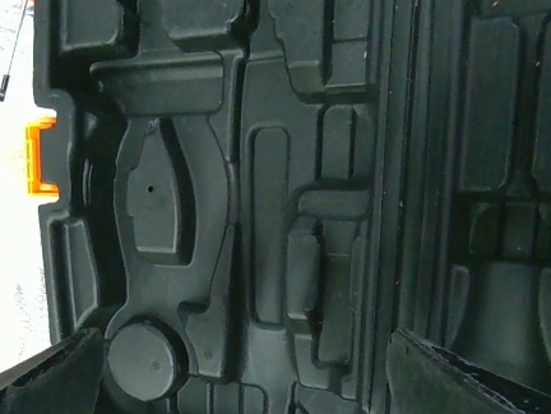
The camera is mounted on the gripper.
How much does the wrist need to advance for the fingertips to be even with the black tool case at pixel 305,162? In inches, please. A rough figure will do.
3 in in the pointing direction.

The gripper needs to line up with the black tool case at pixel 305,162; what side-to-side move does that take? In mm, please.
Probably 23 mm to the right.

